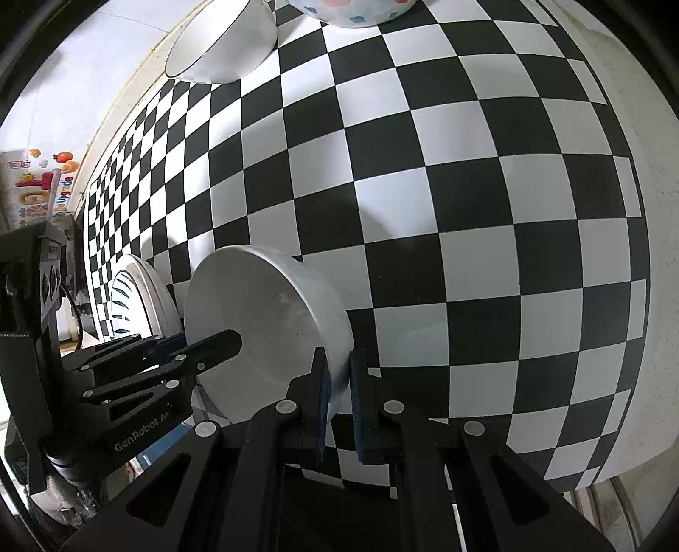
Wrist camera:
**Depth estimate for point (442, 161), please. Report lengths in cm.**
13.3 centimetres.

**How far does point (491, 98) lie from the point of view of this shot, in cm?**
11.0 centimetres.

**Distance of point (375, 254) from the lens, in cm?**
16.1 centimetres.

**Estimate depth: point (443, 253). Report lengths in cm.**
14.4 centimetres.

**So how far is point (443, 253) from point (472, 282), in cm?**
2.5 centimetres.

